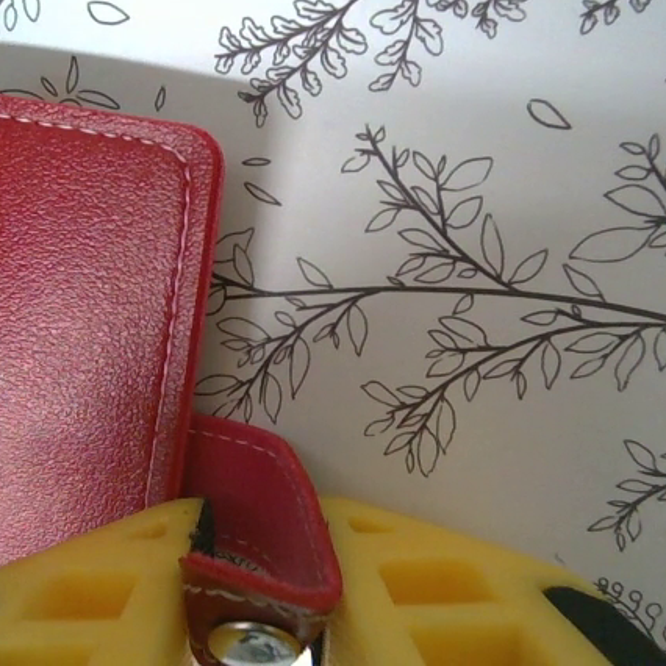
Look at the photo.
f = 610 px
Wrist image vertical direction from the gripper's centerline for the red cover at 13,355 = up
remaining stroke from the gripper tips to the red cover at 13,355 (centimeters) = 0.6
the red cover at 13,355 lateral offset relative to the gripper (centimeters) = left 3.5
